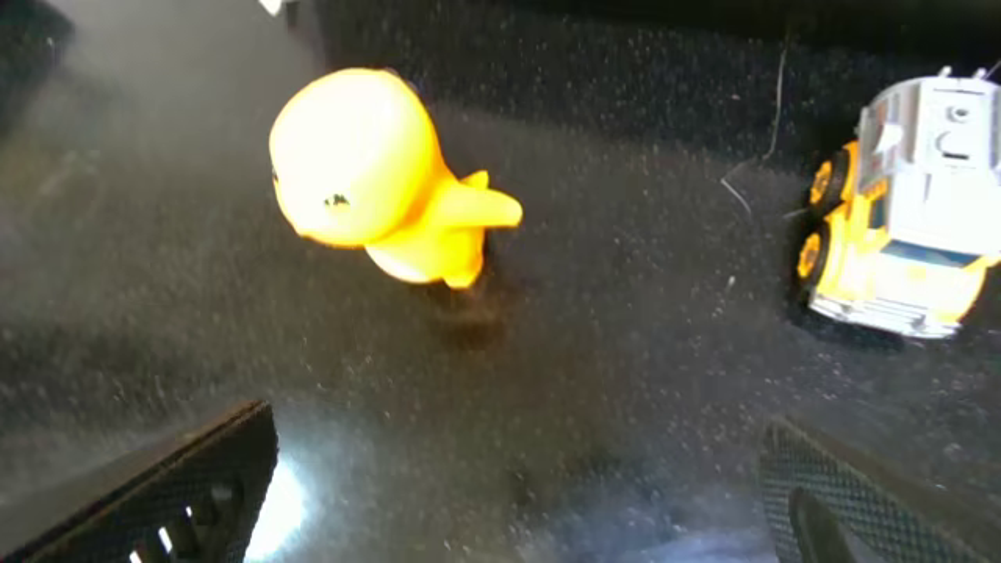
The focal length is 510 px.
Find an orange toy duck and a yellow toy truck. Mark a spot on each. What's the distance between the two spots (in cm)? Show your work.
Orange toy duck: at (376, 172), depth ≈ 18.3 cm
Yellow toy truck: at (906, 219), depth ≈ 19.7 cm
Offset in the image plane ≈ 20.5 cm
Depth offset = 19.7 - 18.3 = 1.4 cm
Distance = √(offset in the image plane² + depth offset²) = √(20.5² + 1.4²) = 20.5 cm
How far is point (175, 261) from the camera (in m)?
0.34
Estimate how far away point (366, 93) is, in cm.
18.8
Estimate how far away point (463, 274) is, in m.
0.28
